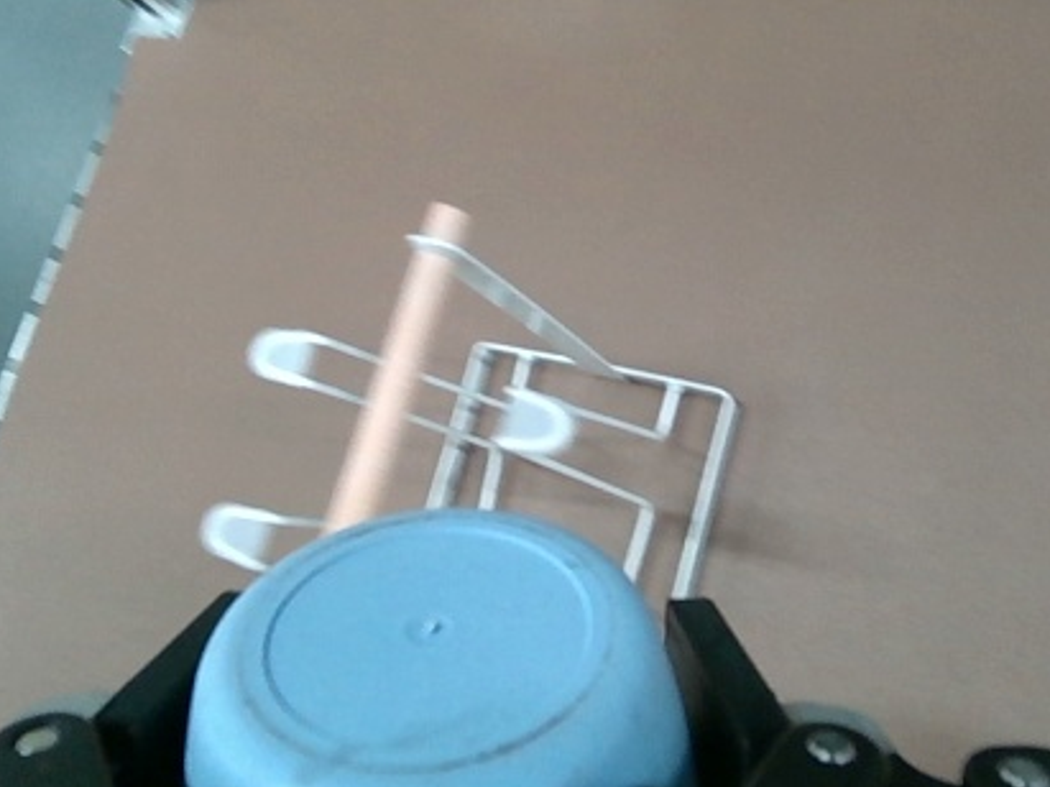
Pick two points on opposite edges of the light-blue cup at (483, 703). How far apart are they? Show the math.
Physical size ~ 5.7 cm
Edge pixels: (192, 703), (680, 703)
Size in the image = 680 - 192 = 488 px
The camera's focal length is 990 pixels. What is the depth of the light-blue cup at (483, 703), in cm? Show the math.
Depth = focal length * physical size / size in the image = 990 * 5.7 / 488 = 11.6 cm
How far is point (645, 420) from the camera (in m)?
0.457
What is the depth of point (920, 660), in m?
0.382
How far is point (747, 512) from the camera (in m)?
0.426
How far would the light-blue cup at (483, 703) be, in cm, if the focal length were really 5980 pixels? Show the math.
Depth = focal length * physical size / size in the image = 5980 * 5.7 / 488 = 69.8 cm
